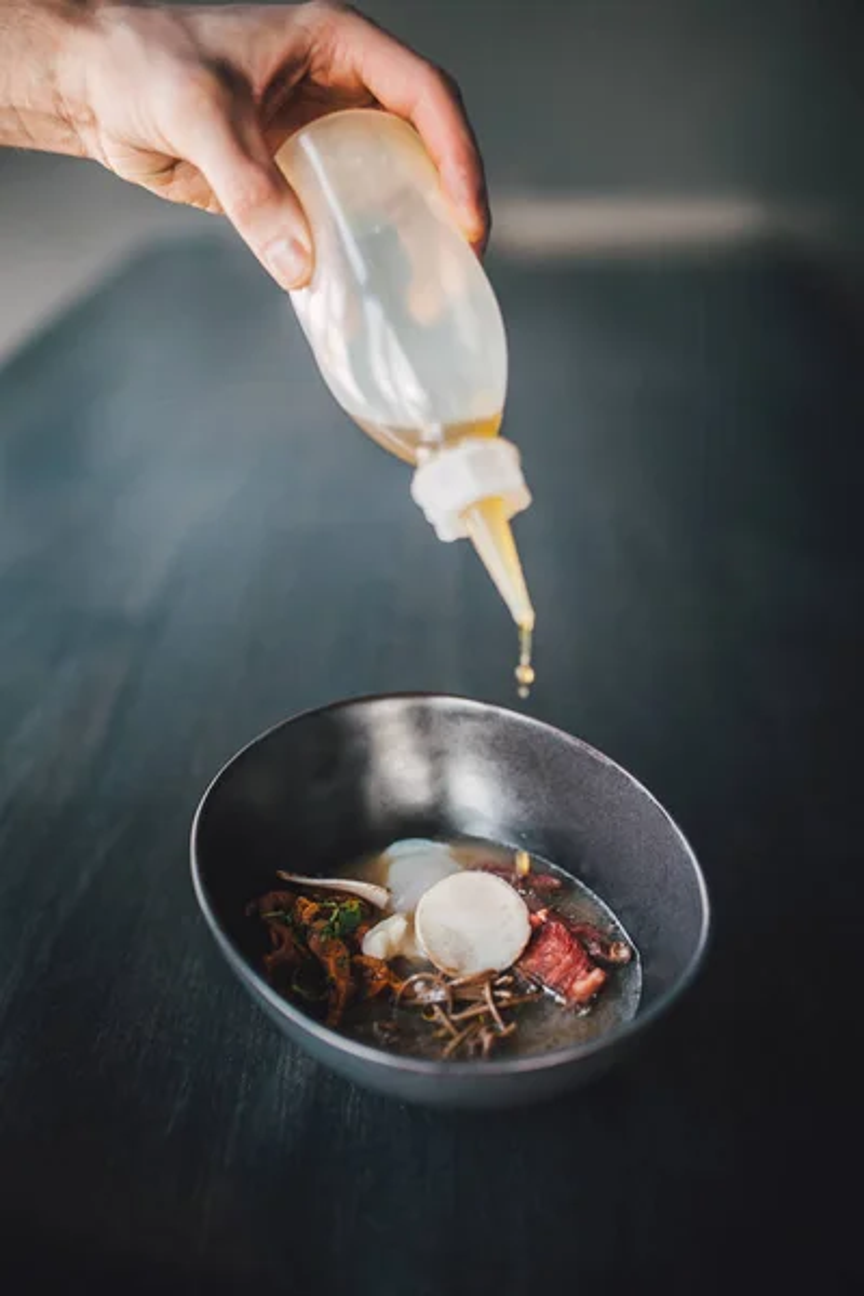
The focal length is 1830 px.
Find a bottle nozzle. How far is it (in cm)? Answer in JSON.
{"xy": [500, 556], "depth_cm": 56.1}
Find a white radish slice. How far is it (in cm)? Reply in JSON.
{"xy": [471, 923], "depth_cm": 60.2}
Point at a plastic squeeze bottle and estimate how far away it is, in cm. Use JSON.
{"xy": [411, 333], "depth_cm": 58.6}
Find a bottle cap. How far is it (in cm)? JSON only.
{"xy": [469, 482], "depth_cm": 54.5}
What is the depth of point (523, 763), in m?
0.644
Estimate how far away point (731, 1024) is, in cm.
60.0
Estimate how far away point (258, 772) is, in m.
0.623
